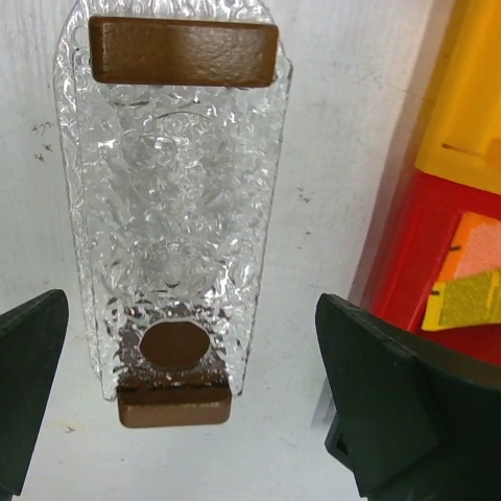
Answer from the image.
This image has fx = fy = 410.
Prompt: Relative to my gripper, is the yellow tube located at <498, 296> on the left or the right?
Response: Right

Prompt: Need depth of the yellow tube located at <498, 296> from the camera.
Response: 24.8 cm

